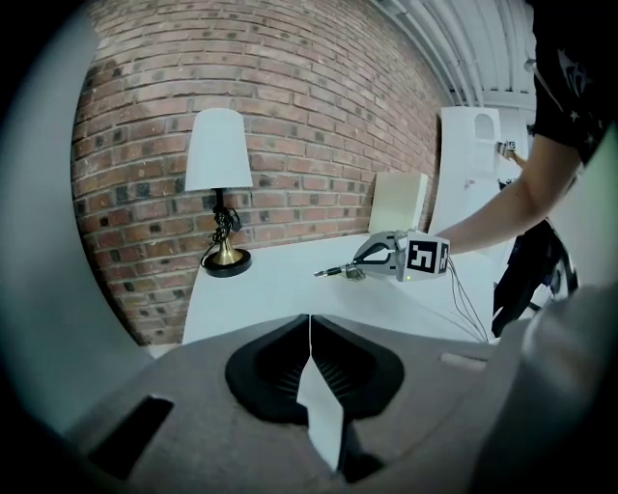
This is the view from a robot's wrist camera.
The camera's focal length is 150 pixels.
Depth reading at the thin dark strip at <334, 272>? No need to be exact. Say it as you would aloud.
thirty-eight centimetres
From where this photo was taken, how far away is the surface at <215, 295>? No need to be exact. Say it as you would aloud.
twenty-seven centimetres
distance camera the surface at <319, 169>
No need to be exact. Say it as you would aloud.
fifty-two centimetres
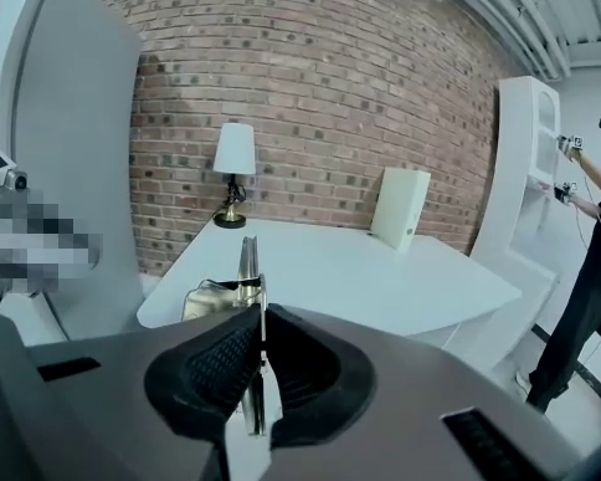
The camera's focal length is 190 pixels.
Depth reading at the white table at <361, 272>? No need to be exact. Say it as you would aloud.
fifty-seven centimetres
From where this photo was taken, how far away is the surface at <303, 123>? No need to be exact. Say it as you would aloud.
seventy centimetres
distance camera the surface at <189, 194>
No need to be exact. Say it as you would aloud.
seventy-two centimetres
